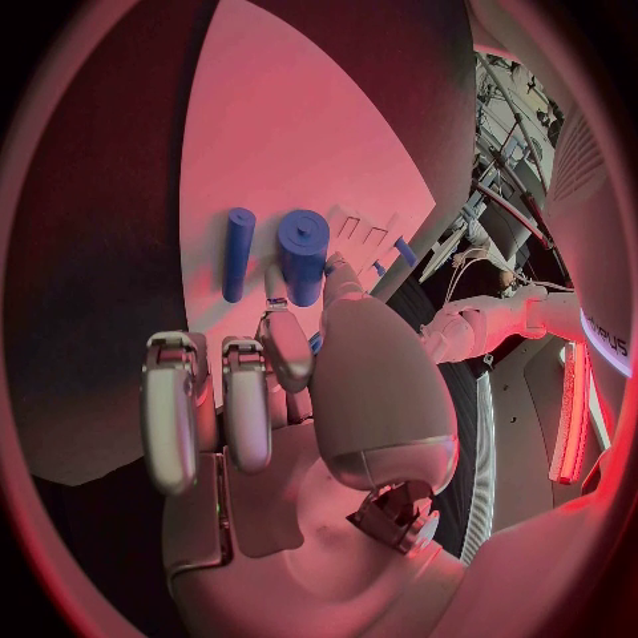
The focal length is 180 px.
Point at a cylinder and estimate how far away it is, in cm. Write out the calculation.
Position in the image: (302, 235)
Edges: (279, 258), (324, 258)
Span in the image = 324 - 279 = 45 px
True span ≈ 2.8 cm
Depth = focal length × true span / span in the image = 180 × 2.8 / 45 = 11.2 cm
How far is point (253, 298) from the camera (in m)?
0.149
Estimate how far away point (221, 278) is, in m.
0.110
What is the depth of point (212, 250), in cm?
9.1
